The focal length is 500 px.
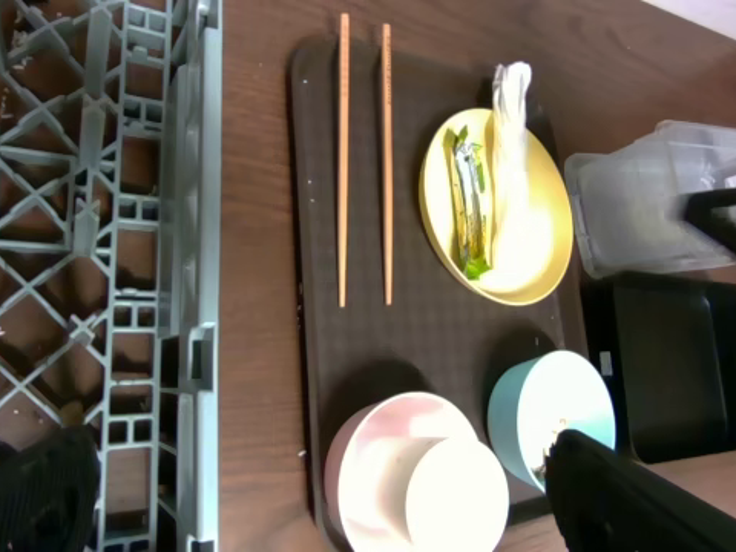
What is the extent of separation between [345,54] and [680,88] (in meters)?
0.568

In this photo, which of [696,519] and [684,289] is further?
[684,289]

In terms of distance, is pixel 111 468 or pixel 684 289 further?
pixel 684 289

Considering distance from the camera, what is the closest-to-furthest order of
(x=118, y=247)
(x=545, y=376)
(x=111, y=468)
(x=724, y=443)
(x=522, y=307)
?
(x=111, y=468), (x=118, y=247), (x=545, y=376), (x=522, y=307), (x=724, y=443)

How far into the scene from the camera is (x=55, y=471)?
0.252ft

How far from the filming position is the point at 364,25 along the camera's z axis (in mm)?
443

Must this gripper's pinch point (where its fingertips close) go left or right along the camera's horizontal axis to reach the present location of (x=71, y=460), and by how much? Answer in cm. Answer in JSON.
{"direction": "left", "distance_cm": 4.2}

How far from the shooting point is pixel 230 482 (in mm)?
316

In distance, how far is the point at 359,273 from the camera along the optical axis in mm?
392

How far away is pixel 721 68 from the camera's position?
814mm

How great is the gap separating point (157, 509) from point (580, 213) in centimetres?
48.6

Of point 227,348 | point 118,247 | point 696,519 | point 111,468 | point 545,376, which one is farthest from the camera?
point 545,376

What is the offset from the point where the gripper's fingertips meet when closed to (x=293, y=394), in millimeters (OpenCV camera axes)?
(-44, 50, 254)

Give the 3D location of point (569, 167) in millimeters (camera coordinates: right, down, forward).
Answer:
(215, -116, 555)

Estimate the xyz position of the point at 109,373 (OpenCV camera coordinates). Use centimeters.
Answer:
(-15.0, 5.7, 27.6)

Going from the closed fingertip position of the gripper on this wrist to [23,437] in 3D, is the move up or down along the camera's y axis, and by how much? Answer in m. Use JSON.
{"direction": "down", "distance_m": 0.056}

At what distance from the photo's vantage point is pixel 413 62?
0.449 m

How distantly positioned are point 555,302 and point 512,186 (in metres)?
0.124

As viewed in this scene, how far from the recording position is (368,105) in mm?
427

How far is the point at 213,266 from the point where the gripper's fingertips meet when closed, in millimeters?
159

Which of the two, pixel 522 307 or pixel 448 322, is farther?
pixel 522 307

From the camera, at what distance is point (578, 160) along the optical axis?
0.559 m

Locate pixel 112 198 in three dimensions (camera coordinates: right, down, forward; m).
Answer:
(-0.159, -0.048, 0.295)

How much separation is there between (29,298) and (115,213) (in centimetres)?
6.8

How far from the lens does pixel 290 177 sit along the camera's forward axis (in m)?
0.377

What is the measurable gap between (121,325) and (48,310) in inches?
1.59

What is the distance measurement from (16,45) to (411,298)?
322mm
